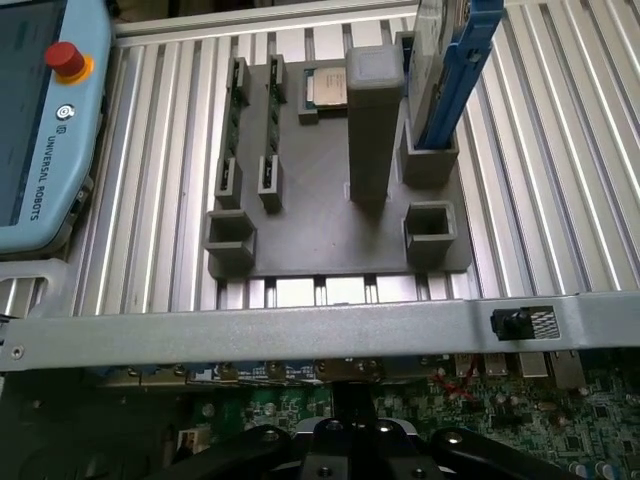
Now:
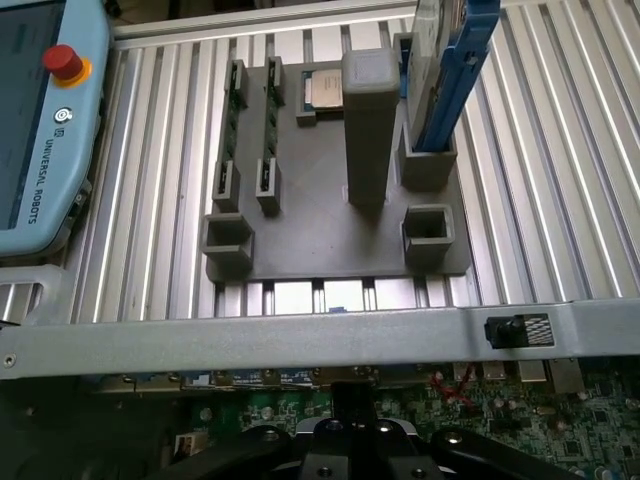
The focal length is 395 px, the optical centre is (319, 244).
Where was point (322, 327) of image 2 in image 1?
[330, 319]
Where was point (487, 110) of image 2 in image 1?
[488, 108]
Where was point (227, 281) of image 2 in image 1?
[229, 278]
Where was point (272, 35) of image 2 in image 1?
[274, 33]
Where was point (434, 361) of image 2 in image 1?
[440, 353]
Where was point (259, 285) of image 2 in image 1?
[261, 282]
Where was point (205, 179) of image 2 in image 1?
[207, 176]
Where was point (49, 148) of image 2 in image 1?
[51, 145]
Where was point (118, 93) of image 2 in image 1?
[119, 90]
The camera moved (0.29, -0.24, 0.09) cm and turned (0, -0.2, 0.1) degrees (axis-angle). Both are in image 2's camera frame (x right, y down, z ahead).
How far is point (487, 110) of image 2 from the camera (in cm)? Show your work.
Match in image 1: (488, 108)
Lens distortion: small
Corrected for the turn = (488, 108) rotated by (0, 0.2, -0.1) degrees = (489, 107)
Shift in y = 107 - 110 = -3 px, too small to triangulate
Estimated depth ≈ 36.0 cm
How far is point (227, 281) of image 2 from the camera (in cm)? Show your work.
Match in image 1: (229, 278)
Lens distortion: small
Corrected for the turn = (229, 278) rotated by (0, 0.2, -0.1) degrees = (231, 278)
Shift in x = 231 - 227 = 4 px, too small to triangulate
Estimated depth ≈ 31.5 cm
